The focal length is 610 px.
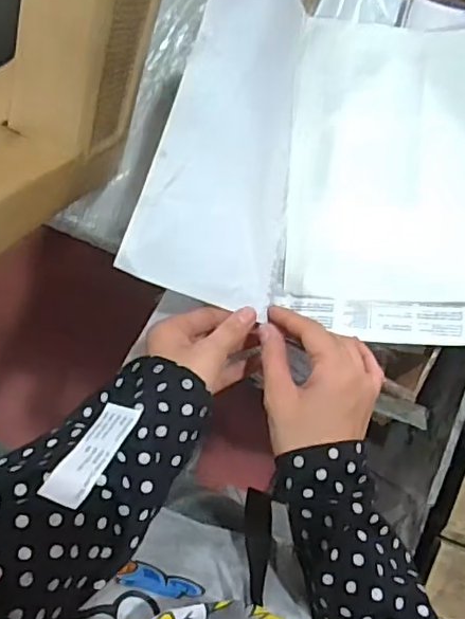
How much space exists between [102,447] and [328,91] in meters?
0.368

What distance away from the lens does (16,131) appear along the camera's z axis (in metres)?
0.432

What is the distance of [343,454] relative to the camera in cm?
40.3

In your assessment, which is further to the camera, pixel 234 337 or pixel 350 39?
pixel 350 39

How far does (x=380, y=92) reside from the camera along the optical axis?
54.9 centimetres

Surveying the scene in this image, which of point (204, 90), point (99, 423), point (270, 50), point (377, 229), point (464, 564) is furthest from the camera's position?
point (464, 564)

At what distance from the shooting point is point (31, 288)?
1194 millimetres

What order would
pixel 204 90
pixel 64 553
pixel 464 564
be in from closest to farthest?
pixel 64 553
pixel 204 90
pixel 464 564

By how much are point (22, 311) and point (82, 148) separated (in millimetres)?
829

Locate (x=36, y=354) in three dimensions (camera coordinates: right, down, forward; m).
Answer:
(-0.391, 0.092, 1.213)

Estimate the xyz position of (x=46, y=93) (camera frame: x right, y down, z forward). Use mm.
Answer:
(-123, -141, 415)

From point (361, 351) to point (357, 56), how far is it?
268mm

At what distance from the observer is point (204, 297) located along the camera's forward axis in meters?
0.451

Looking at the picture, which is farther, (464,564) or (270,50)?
(464,564)

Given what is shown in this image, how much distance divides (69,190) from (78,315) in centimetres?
80.5

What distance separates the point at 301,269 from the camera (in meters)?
0.521

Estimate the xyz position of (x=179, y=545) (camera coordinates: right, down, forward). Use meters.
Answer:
(-0.039, 0.174, 0.435)

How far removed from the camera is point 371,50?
0.554m

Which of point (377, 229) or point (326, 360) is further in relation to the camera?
point (377, 229)

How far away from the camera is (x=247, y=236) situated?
1.500 feet

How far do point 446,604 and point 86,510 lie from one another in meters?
0.540

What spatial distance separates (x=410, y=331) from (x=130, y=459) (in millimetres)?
260

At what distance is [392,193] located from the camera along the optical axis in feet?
1.748
